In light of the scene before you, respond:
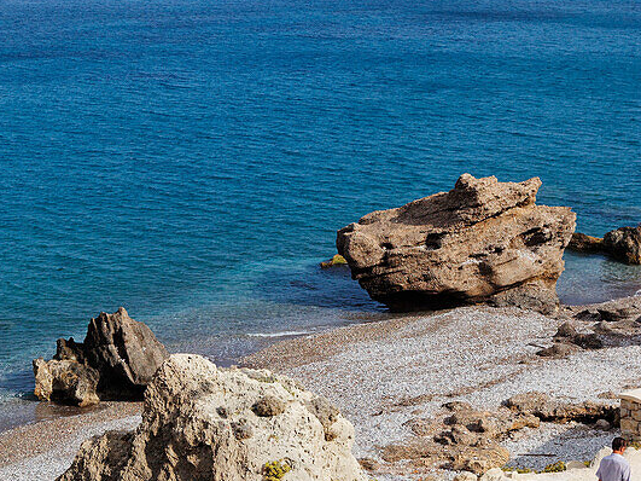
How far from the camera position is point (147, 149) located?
5145cm

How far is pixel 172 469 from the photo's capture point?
13396 mm

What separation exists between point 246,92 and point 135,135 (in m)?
13.2

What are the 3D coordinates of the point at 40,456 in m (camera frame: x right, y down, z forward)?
(-5.97, 4.60, 23.16)

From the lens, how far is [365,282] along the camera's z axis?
109 feet

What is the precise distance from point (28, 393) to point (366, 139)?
30215 millimetres

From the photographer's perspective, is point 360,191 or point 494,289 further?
point 360,191

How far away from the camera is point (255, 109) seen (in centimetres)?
6095

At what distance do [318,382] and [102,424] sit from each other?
17.5ft

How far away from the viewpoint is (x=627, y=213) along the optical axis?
1691 inches

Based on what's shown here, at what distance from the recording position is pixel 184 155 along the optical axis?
5047 cm

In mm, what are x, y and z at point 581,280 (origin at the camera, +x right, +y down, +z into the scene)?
(8257, 1283, 36161)

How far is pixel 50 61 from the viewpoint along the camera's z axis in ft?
248

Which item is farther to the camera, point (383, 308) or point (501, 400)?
point (383, 308)

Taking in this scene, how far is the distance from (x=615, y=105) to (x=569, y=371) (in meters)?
40.0

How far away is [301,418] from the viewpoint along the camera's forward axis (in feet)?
44.3

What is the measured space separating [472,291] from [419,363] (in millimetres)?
5481

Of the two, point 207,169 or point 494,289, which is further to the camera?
point 207,169

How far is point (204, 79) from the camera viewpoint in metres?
69.9

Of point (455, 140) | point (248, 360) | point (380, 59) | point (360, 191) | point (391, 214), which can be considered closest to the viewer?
point (248, 360)

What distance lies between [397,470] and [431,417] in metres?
3.73

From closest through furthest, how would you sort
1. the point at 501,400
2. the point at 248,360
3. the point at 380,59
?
the point at 501,400 → the point at 248,360 → the point at 380,59

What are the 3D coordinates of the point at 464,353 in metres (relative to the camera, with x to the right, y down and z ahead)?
(3.65, 2.89, 28.80)
